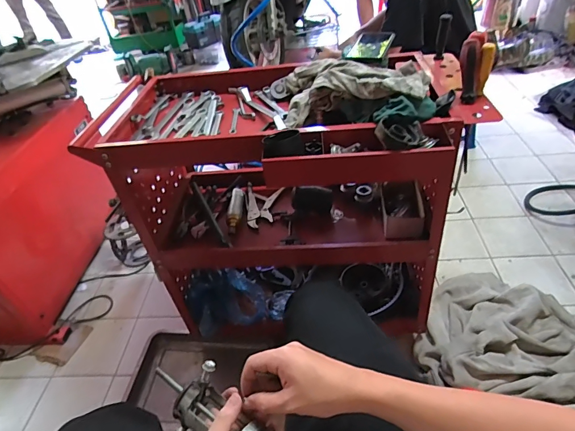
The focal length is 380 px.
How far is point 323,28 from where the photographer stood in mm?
2122

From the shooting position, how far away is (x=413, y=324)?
1.060 m

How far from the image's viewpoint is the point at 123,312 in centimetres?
125.3

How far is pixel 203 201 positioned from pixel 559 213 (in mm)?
1264

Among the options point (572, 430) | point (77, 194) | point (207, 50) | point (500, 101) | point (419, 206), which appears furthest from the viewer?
point (207, 50)

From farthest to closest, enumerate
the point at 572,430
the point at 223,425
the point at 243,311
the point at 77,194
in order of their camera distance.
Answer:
1. the point at 77,194
2. the point at 243,311
3. the point at 223,425
4. the point at 572,430

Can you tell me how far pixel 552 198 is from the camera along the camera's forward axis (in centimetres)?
136.9

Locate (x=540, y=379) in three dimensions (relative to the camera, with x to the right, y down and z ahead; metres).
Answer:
(0.573, 0.371, 0.864)

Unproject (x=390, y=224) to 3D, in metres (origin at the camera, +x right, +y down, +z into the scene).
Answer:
(0.234, 0.020, 0.869)

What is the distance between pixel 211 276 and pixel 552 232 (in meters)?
1.113

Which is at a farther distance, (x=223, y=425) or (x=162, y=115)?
(x=162, y=115)

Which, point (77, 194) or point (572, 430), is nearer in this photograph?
point (572, 430)

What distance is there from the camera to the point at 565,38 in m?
1.802

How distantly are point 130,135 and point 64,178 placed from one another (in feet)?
2.377

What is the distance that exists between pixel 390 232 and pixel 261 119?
0.388 m

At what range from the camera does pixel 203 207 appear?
1049mm

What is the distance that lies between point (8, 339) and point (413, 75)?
1.334 metres

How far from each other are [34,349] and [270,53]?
132.0cm

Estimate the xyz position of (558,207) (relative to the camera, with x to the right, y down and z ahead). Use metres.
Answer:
(0.976, -0.028, 1.374)

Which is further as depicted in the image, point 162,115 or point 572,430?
point 162,115

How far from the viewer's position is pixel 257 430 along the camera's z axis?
15.73 inches

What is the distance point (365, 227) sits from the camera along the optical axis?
1002 millimetres

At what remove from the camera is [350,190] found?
99.2cm
